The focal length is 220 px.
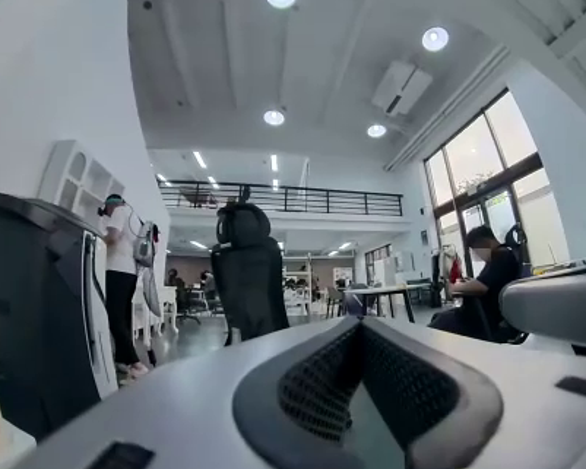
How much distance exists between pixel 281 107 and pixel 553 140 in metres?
6.000

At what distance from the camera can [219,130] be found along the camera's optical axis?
18.450ft

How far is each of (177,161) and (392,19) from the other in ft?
20.769

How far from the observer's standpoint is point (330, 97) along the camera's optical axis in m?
4.921

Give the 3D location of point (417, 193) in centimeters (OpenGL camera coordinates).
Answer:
(345.1, 113.4, -543.8)

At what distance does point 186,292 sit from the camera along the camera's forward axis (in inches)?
203.44

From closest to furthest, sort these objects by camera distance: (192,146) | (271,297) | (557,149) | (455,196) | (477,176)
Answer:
(271,297)
(557,149)
(477,176)
(455,196)
(192,146)

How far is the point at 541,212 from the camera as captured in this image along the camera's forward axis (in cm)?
218.8

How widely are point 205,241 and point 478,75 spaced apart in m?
7.290

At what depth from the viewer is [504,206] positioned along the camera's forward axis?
2955 millimetres

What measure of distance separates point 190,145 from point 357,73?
4.595 metres

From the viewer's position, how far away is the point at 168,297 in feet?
11.992

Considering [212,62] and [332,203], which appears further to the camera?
[332,203]

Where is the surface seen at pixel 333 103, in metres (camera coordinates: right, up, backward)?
(0.910, 3.408, -5.062)

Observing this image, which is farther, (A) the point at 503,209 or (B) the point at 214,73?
(B) the point at 214,73

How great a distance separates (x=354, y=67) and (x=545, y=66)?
420.1cm

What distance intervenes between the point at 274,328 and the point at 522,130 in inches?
191.82

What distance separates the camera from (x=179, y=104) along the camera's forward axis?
5274mm

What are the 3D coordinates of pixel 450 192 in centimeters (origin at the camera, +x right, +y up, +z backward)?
(383.8, 101.1, -442.0)

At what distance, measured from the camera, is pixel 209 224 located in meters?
5.398

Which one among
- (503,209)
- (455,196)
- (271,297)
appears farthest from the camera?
(455,196)

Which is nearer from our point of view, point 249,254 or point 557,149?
point 249,254

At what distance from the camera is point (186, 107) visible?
17.688 ft
